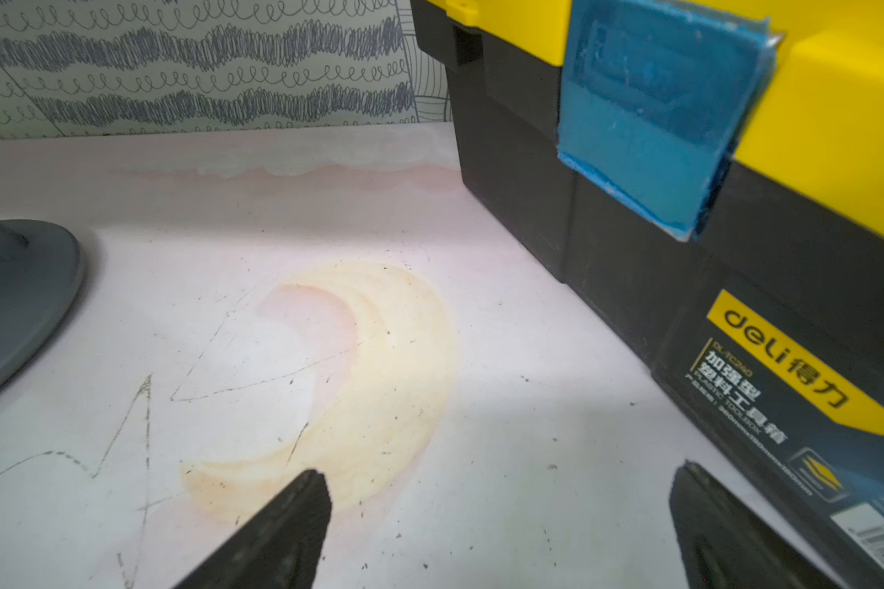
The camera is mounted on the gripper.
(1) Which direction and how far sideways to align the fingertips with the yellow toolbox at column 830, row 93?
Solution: 0.066 metres to the right.
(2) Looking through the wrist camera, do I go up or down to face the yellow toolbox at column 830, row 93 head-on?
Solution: Up.
